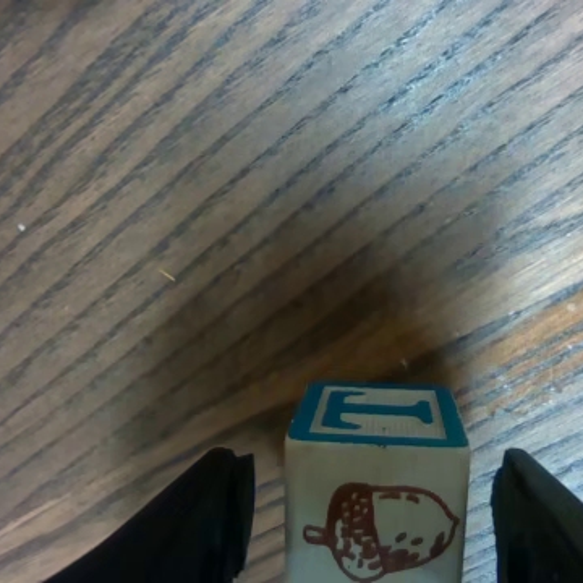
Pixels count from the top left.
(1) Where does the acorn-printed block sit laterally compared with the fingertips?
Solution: right 0.4 cm
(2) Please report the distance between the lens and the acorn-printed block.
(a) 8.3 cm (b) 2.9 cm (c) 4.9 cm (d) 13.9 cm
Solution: (a) 8.3 cm
